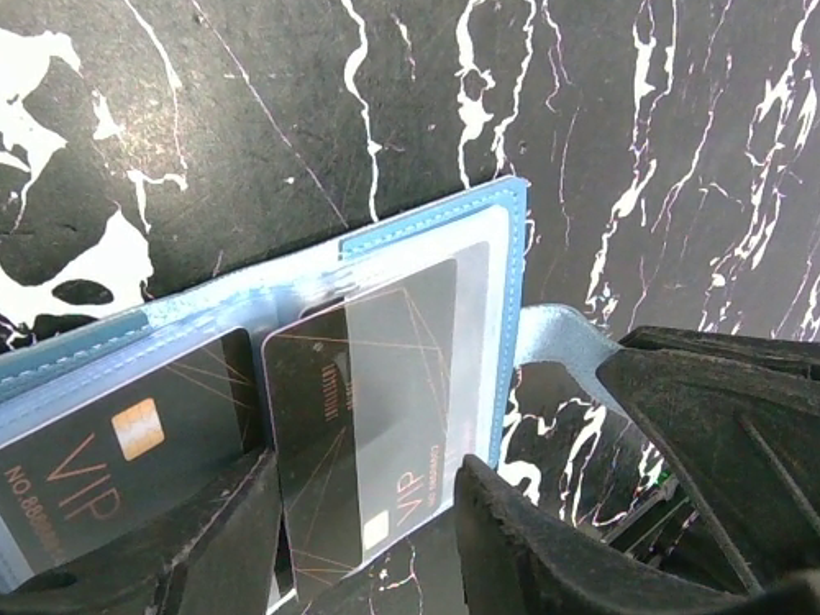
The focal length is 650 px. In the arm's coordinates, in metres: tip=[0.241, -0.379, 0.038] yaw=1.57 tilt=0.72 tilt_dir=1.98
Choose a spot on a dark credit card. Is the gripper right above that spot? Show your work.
Dark credit card: at (356, 371)
Going straight down, the gripper lands at: (343, 446)
Gap right in the picture ≈ 0.005 m
Gap up in the picture ≈ 0.020 m
Picture right, in the arm's axes = (cos(yaw), sin(yaw)) = (cos(1.57), sin(1.57)) = (0.001, 1.000)
Picture up, in the arm's axes = (-sin(yaw), cos(yaw)) = (-1.000, 0.001)
Move = gap right × picture right + gap up × picture up = 0.005 × (0.001, 1.000) + 0.020 × (-1.000, 0.001) = (-0.020, 0.005) m
New position = tip + move = (0.241, -0.379) + (-0.020, 0.005) = (0.221, -0.374) m
Distance to move = √((-0.020)² + 0.005²) = 0.021 m
Lined up (within 0.02 m)? 0.021 ≥ 0.02, so no
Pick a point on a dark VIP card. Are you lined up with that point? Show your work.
Dark VIP card: at (112, 464)
Going straight down, the gripper lands at: (343, 446)
Gap right in the picture ≈ -0.050 m
Gap up in the picture ≈ 0.021 m (measured in the arm's xy plane; from this camera angle, the point appears below the landing spot)
Picture right, in the arm's axes = (cos(yaw), sin(yaw)) = (cos(1.57), sin(1.57)) = (0.001, 1.000)
Picture up, in the arm's axes = (-sin(yaw), cos(yaw)) = (-1.000, 0.001)
Move = gap right × picture right + gap up × picture up = -0.050 × (0.001, 1.000) + 0.021 × (-1.000, 0.001) = (-0.021, -0.050) m
New position = tip + move = (0.241, -0.379) + (-0.021, -0.050) = (0.220, -0.429) m
Distance to move = √((-0.021)² + (-0.050)²) = 0.054 m
Lined up (within 0.02 m)? 0.054 ≥ 0.02, so no
